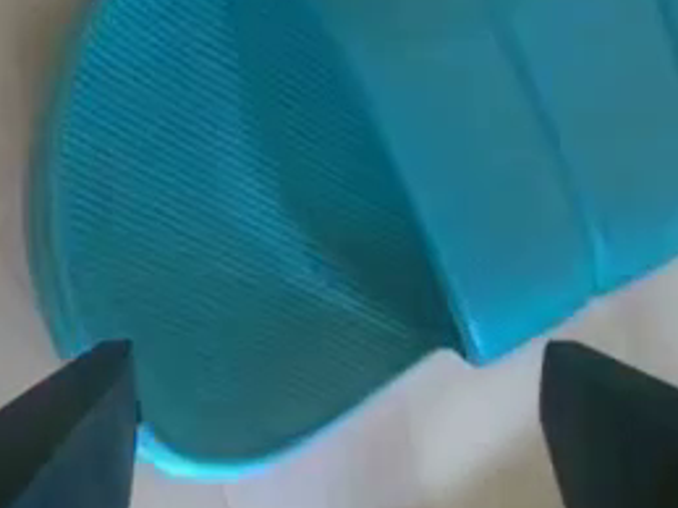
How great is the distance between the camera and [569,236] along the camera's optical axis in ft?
0.532

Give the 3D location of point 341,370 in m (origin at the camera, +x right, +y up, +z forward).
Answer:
(0.000, -0.024, 0.177)

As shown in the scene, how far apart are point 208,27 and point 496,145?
0.184 feet

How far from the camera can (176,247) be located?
0.160 m

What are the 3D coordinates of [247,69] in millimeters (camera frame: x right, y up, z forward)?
(-17, 34, 157)

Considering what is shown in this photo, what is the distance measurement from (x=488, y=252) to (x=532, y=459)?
0.302 ft

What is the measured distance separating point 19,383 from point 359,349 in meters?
0.069

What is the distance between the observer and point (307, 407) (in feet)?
0.573

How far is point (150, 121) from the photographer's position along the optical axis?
15.4cm

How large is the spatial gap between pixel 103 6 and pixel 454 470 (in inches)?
5.48

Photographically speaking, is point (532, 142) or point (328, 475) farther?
point (328, 475)

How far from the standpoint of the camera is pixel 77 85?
0.483 feet

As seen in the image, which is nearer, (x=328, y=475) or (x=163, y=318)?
(x=163, y=318)

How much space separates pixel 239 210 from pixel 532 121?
56mm

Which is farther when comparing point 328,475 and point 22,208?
point 328,475

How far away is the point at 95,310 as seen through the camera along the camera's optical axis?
15.5cm

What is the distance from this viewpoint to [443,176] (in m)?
0.151

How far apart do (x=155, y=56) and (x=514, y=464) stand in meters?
0.140

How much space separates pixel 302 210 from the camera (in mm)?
166

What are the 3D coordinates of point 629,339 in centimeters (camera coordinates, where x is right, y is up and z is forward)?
(7.6, -2.2, 23.2)

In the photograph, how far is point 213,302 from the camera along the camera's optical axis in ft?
0.540
